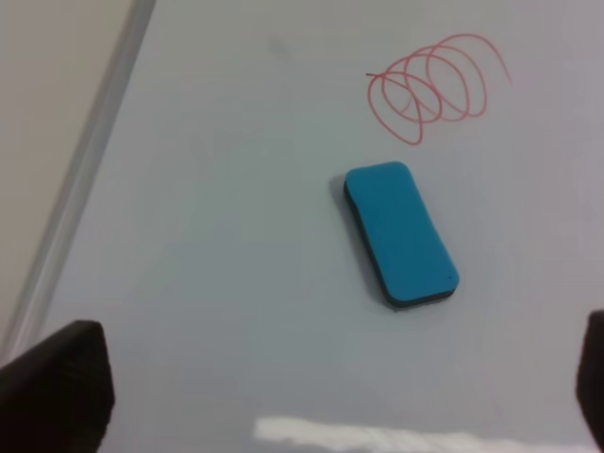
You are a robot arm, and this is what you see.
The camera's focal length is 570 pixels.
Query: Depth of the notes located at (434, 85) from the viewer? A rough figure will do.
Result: ~47 centimeters
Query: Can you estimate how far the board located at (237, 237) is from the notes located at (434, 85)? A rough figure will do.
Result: ~21 centimeters
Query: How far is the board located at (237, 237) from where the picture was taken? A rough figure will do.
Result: ~39 centimeters
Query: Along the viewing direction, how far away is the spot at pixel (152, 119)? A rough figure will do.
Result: ~44 centimeters
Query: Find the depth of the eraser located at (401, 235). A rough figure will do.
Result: ~38 centimeters
